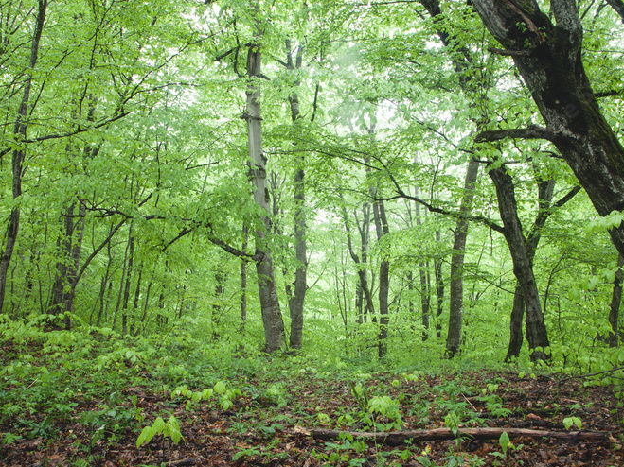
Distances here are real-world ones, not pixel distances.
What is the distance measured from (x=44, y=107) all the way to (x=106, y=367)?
26.8 ft

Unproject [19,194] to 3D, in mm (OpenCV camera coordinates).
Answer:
(-6169, -812, 8404)

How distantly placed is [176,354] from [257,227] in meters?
2.90

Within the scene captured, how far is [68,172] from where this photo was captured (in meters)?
9.10

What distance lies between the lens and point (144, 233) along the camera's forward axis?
8610 mm

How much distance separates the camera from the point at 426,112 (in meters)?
8.42

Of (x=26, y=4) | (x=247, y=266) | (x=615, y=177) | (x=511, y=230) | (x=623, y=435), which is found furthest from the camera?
(x=247, y=266)

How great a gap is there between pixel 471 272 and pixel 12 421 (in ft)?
32.2

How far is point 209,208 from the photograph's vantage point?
26.3 feet

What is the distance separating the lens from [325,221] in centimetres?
1935

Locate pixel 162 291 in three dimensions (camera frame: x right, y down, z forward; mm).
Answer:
(-5344, 2108, 14057)

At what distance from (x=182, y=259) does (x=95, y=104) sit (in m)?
4.02

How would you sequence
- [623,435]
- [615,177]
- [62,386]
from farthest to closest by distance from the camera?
[62,386] > [615,177] > [623,435]

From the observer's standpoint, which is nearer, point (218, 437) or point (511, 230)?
point (218, 437)

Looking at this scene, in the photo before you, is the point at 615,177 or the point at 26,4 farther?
the point at 26,4

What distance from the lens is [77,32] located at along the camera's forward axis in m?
8.88

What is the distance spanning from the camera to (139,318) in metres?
13.4

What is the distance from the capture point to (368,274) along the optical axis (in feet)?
85.5

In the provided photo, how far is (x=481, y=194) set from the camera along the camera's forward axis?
8983 millimetres

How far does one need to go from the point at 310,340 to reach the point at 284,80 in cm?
904

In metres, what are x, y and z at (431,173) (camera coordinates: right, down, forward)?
(2.91, -1.45, 9.66)

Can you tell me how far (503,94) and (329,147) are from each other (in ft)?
14.0

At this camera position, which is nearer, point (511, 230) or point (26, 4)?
point (511, 230)
